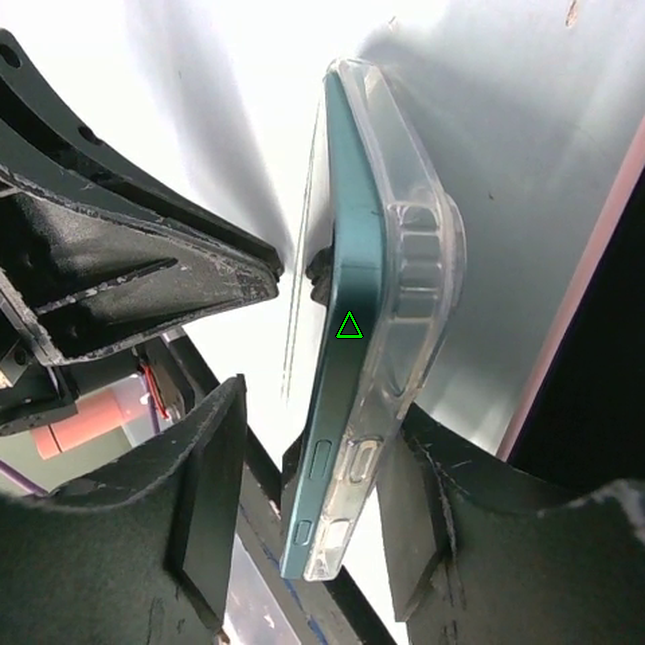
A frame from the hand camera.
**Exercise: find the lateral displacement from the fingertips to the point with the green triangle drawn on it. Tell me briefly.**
Around 0.7cm to the right.

